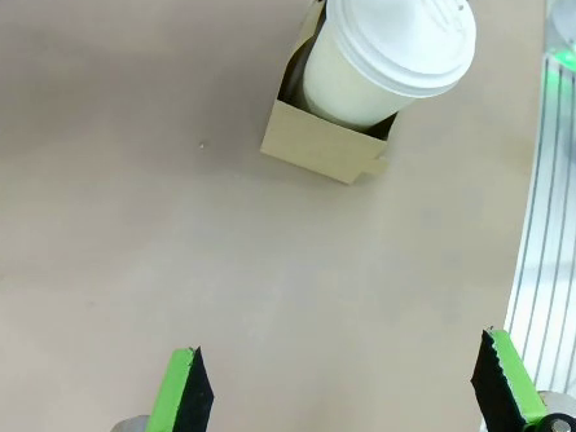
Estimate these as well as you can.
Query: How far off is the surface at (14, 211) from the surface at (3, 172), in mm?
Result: 38 millimetres.
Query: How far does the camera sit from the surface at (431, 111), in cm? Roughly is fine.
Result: 43 centimetres.
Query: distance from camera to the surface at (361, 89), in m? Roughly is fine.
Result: 0.26 metres.
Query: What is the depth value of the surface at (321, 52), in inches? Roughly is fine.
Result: 11 inches.
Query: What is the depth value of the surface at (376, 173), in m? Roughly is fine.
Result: 0.40 metres.
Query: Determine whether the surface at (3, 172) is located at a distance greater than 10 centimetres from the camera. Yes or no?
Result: Yes.
